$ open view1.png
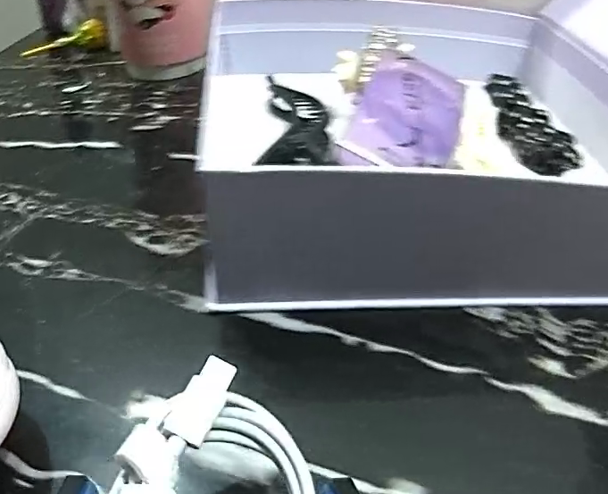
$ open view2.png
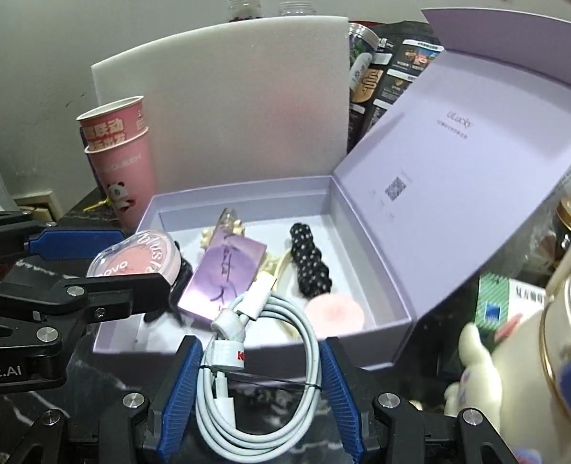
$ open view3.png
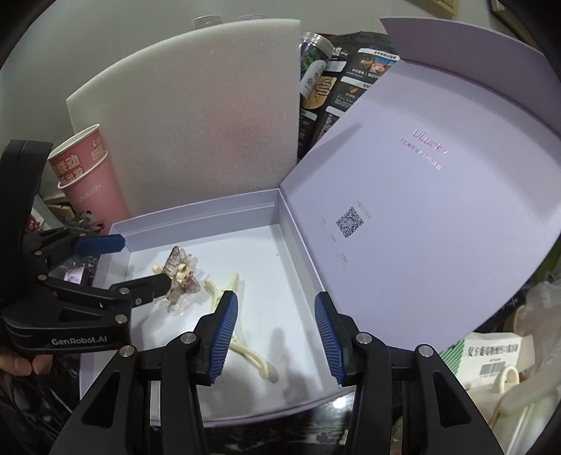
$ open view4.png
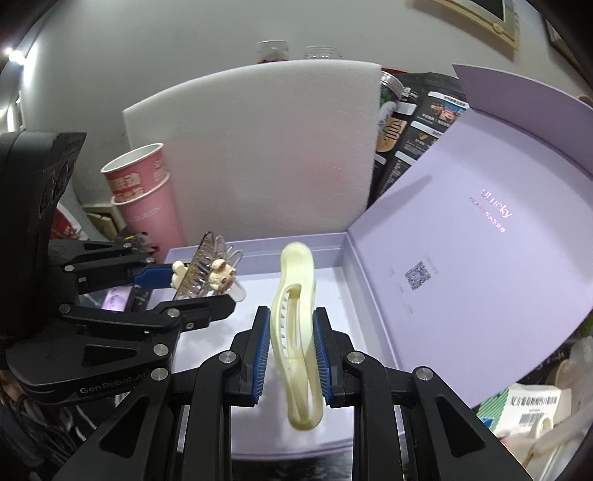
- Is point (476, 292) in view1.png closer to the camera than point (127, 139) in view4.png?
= Yes.
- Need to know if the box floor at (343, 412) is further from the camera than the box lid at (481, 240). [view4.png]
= Yes.
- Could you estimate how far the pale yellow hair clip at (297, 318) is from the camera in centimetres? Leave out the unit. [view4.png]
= 11.5
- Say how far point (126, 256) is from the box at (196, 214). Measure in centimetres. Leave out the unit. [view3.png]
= 12.1
